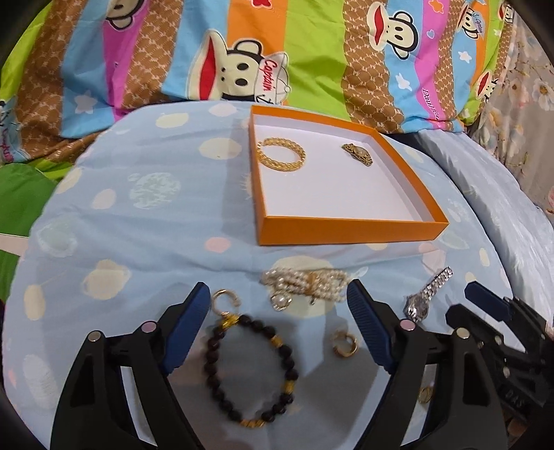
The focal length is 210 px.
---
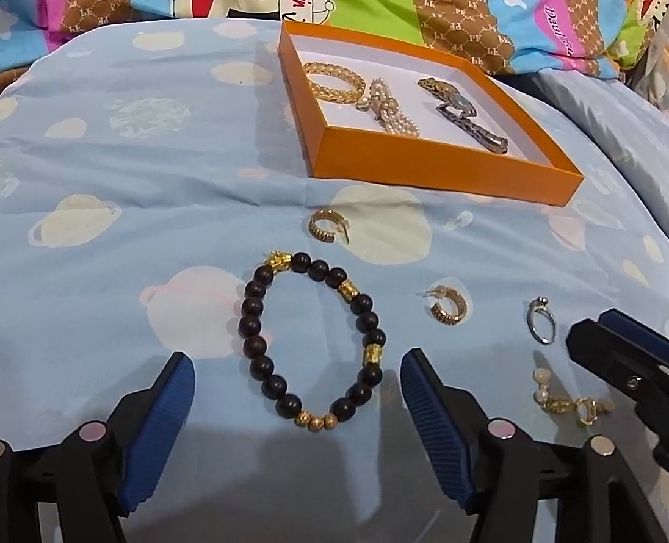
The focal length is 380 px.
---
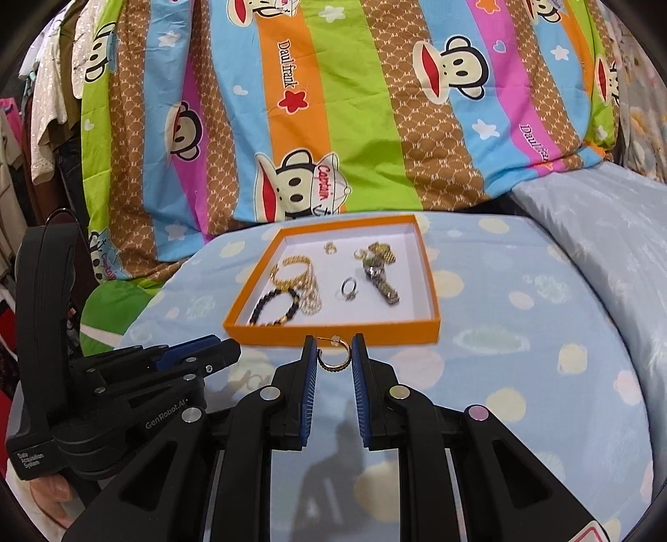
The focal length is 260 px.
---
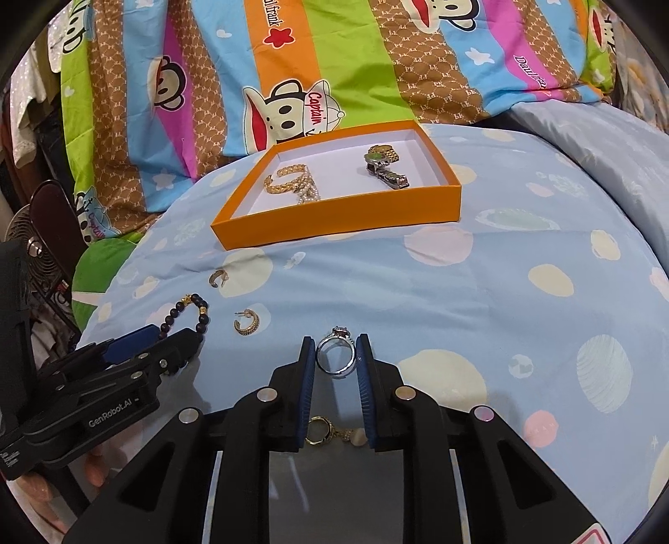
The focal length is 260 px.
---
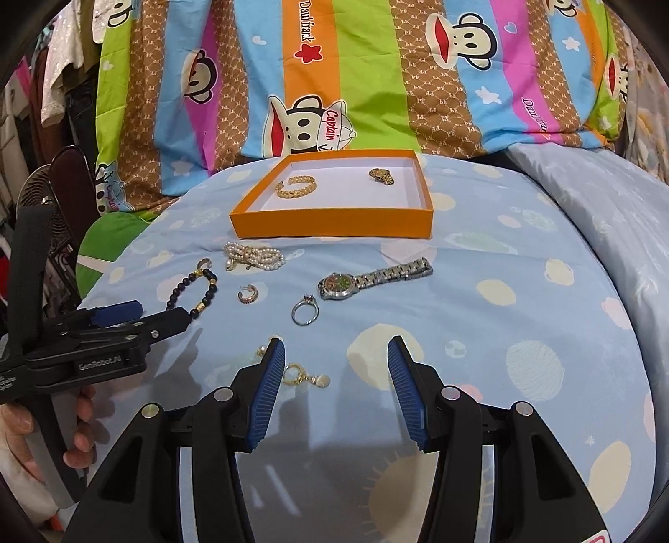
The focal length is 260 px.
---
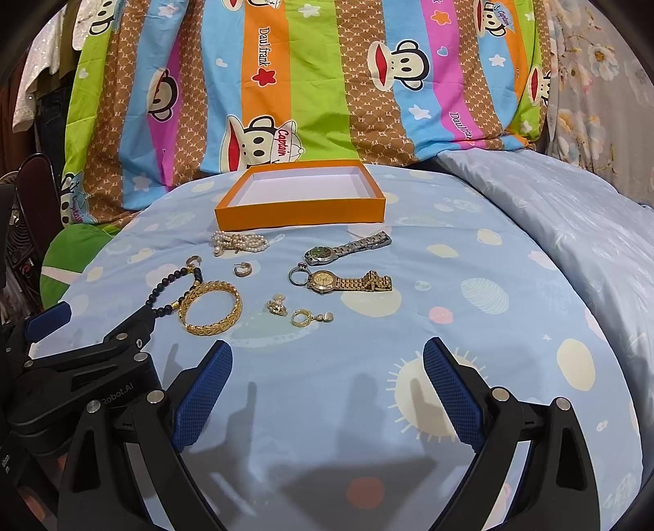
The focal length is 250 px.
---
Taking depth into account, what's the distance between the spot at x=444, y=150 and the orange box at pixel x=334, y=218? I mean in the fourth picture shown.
19.5 cm
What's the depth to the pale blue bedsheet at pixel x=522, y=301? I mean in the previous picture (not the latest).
16.7 cm
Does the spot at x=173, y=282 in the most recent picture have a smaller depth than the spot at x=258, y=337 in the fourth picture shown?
No
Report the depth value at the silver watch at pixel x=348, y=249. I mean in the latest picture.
25.3 cm
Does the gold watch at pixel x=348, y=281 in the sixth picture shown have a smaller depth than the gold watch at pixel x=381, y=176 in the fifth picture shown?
Yes
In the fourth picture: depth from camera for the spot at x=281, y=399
7.7 cm
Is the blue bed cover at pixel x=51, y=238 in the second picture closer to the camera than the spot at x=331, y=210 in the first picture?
Yes
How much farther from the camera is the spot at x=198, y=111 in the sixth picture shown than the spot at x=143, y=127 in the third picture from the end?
13.6 cm
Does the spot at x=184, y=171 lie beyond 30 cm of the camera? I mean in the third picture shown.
Yes
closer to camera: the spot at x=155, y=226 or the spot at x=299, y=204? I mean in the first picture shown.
The spot at x=155, y=226
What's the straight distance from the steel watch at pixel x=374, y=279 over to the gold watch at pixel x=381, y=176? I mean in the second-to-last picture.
19.9 cm
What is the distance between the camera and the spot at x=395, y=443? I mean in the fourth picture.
6.6 cm
